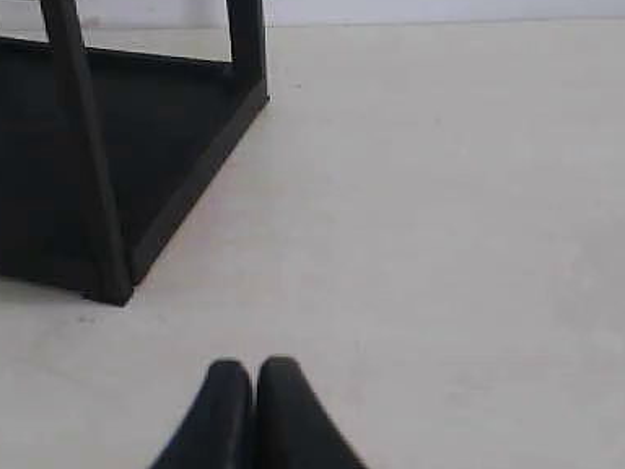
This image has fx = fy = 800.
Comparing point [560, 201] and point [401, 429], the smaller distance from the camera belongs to point [401, 429].
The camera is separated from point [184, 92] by 21.7 inches.
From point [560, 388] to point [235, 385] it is 11.1 inches.
